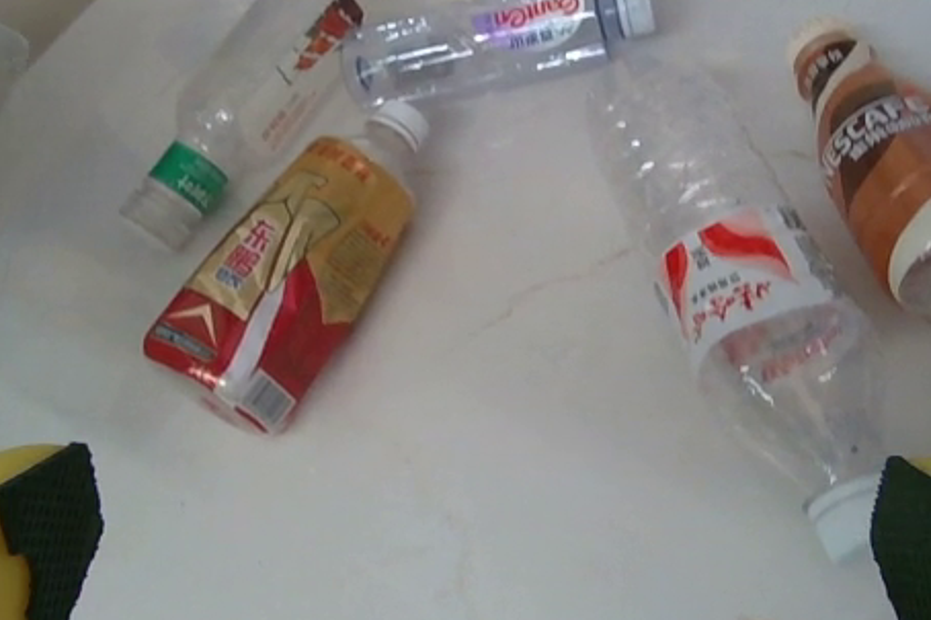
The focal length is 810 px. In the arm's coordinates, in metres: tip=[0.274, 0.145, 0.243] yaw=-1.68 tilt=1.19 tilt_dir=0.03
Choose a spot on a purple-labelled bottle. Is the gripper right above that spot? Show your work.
Purple-labelled bottle: at (491, 37)
Spot straight below the gripper: below the picture
Offset right in the picture ≈ -0.059 m
Offset up in the picture ≈ 0.321 m
Picture right, in the arm's axes = (cos(yaw), sin(yaw)) = (cos(-1.68), sin(-1.68)) = (-0.109, -0.994)
Picture up, in the arm's axes = (-sin(yaw), cos(yaw)) = (0.994, -0.109)
Move = offset right * picture right + offset up * picture up = -0.059 * (-0.109, -0.994) + 0.321 * (0.994, -0.109) = (0.326, 0.024) m
Target = tip + move = (0.274, 0.145) + (0.326, 0.024) = (0.600, 0.169) m
Distance to move = sqrt(0.326^2 + 0.024^2) = 0.327 m
Lined up (within 0.02 m)? 0.327 >= 0.02, so no
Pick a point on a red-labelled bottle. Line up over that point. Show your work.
Red-labelled bottle: at (737, 284)
Spot straight below the gripper: below the picture
Offset right in the picture ≈ 0.038 m
Offset up in the picture ≈ 0.127 m
Picture right, in the arm's axes = (cos(yaw), sin(yaw)) = (cos(-1.68), sin(-1.68)) = (-0.109, -0.994)
Picture up, in the arm's axes = (-sin(yaw), cos(yaw)) = (0.994, -0.109)
Move = offset right * picture right + offset up * picture up = 0.038 * (-0.109, -0.994) + 0.127 * (0.994, -0.109) = (0.122, -0.052) m
Target = tip + move = (0.274, 0.145) + (0.122, -0.052) = (0.396, 0.093) m
Distance to move = sqrt(0.122^2 + (-0.052)^2) = 0.133 m
Already lined up (within 0.02 m)? 0.133 >= 0.02, so no
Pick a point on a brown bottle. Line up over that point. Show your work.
Brown bottle: at (901, 169)
Spot straight below the gripper: below the picture
Offset right in the picture ≈ 0.105 m
Offset up in the picture ≈ 0.168 m
Picture right, in the arm's axes = (cos(yaw), sin(yaw)) = (cos(-1.68), sin(-1.68)) = (-0.109, -0.994)
Picture up, in the arm's axes = (-sin(yaw), cos(yaw)) = (0.994, -0.109)
Move = offset right * picture right + offset up * picture up = 0.105 * (-0.109, -0.994) + 0.168 * (0.994, -0.109) = (0.156, -0.123) m
Target = tip + move = (0.274, 0.145) + (0.156, -0.123) = (0.430, 0.022) m
Distance to move = sqrt(0.156^2 + (-0.123)^2) = 0.199 m
Already lined up (within 0.02 m)? 0.199 >= 0.02, so no
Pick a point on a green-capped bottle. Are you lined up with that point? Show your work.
Green-capped bottle: at (245, 99)
Spot straight below the gripper: below the picture
Offset right in the picture ≈ -0.211 m
Offset up in the picture ≈ 0.315 m
Picture right, in the arm's axes = (cos(yaw), sin(yaw)) = (cos(-1.68), sin(-1.68)) = (-0.109, -0.994)
Picture up, in the arm's axes = (-sin(yaw), cos(yaw)) = (0.994, -0.109)
Move = offset right * picture right + offset up * picture up = -0.211 * (-0.109, -0.994) + 0.315 * (0.994, -0.109) = (0.336, 0.175) m
Target = tip + move = (0.274, 0.145) + (0.336, 0.175) = (0.610, 0.320) m
Distance to move = sqrt(0.336^2 + 0.175^2) = 0.379 m
Lined up (within 0.02 m)? 0.379 >= 0.02, so no
